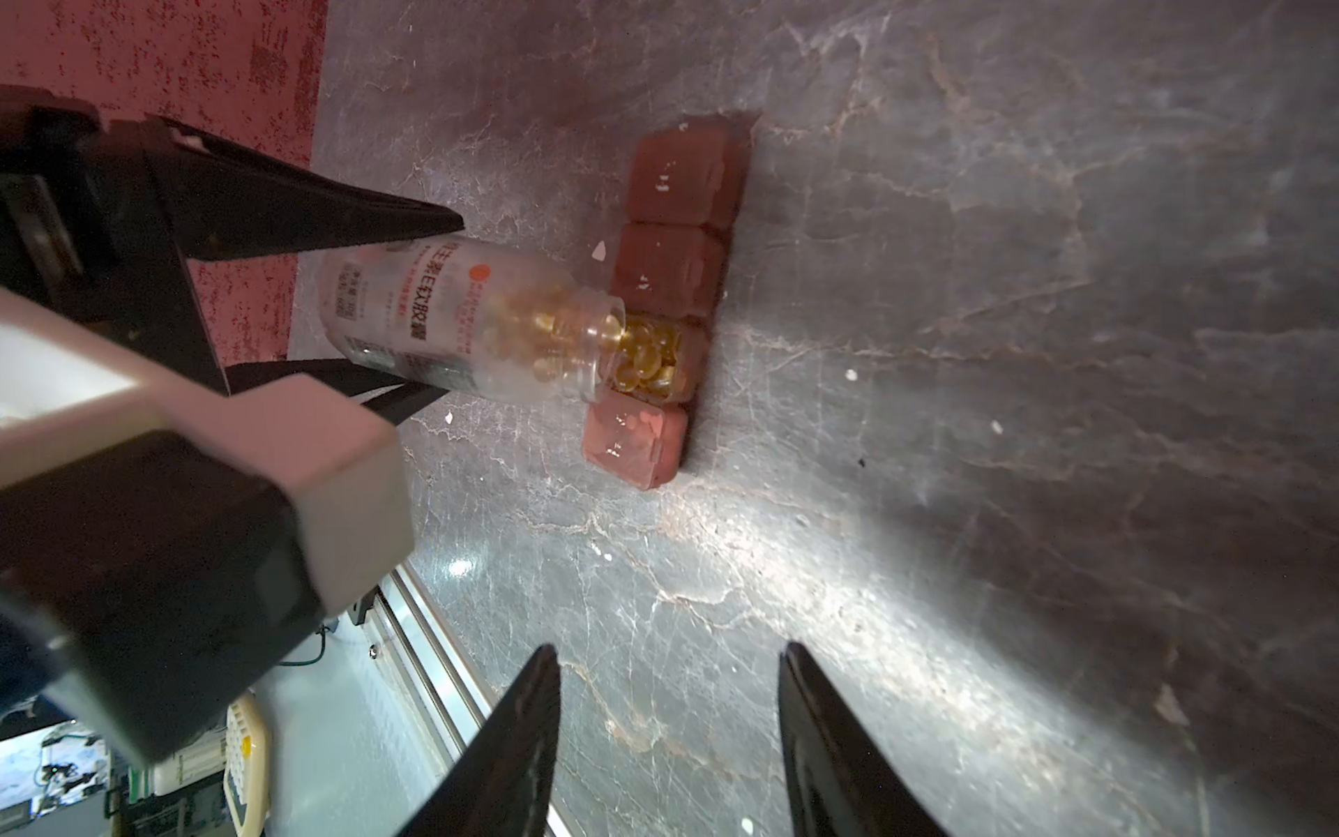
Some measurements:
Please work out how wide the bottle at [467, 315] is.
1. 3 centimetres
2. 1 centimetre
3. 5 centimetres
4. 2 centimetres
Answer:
3. 5 centimetres
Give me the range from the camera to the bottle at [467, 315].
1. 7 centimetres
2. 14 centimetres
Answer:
2. 14 centimetres
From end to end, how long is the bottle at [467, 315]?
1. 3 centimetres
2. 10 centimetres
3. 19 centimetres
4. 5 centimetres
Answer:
2. 10 centimetres
